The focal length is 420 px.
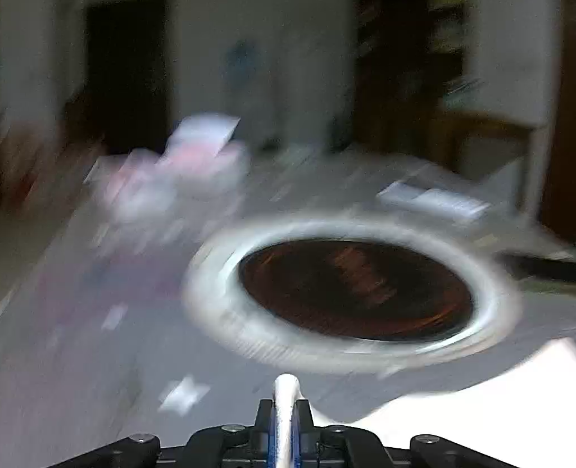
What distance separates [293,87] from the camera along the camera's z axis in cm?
431.5

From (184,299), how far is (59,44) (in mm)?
4343

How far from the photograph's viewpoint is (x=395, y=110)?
239.2 cm

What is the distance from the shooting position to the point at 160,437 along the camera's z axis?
19.5 cm

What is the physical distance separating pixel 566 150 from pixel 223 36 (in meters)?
3.649

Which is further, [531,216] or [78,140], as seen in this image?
[78,140]

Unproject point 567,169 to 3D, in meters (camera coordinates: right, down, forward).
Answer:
(1.626, -0.452, 2.044)

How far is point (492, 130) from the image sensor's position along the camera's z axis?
6.887ft

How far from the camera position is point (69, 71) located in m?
3.827

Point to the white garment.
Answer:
(286, 408)

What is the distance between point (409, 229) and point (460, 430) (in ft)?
1.144

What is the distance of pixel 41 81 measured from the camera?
10.623 feet

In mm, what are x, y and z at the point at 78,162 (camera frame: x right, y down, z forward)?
(-1635, -627, 2989)

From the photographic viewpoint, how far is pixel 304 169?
0.830m

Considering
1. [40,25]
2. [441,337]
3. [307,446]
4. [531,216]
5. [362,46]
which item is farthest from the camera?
[362,46]

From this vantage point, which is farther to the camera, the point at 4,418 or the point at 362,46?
the point at 362,46

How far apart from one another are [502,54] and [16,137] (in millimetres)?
4058

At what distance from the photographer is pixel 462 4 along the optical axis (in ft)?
8.829
